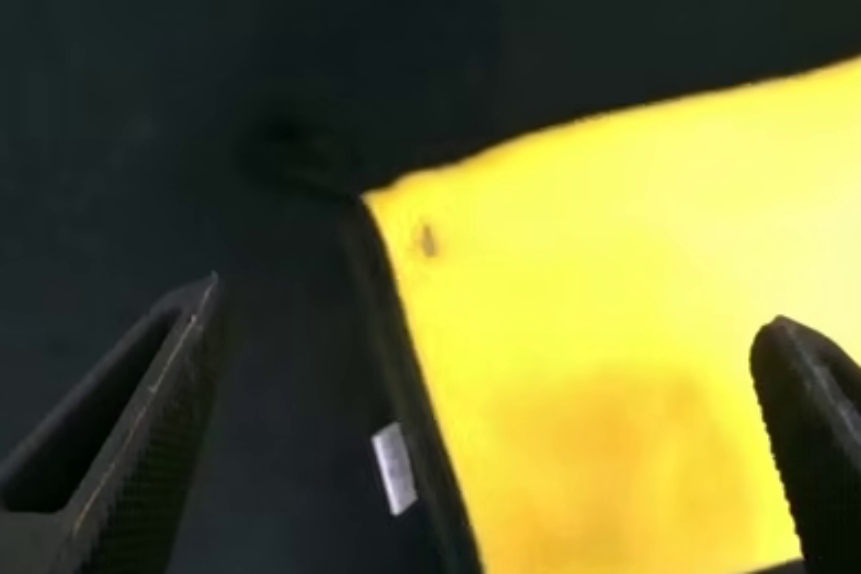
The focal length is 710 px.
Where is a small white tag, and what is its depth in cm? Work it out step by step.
Location: (393, 473)
Endpoints: (384, 427), (406, 510)
Apparent span = √((406 − 384)² + (510 − 427)²) = 86 px
Physical span ≈ 2.5 cm
Distance = focal length × physical span ÷ apparent span = 710 × 2.5 ÷ 86 = 20.6 cm
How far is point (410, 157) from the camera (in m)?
0.217
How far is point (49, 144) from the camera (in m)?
0.205
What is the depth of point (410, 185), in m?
0.190
